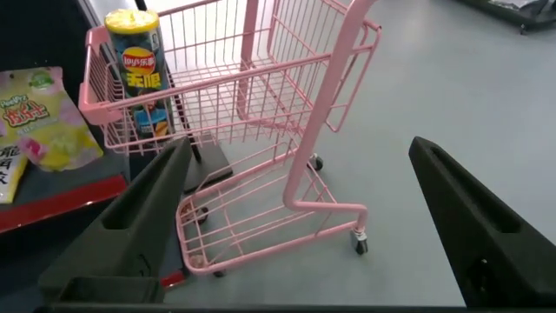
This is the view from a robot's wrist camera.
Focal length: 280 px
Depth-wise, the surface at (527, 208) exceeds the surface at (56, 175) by 559 millimeters.
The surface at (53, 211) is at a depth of 587 millimeters.
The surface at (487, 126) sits 1492 millimeters from the camera.
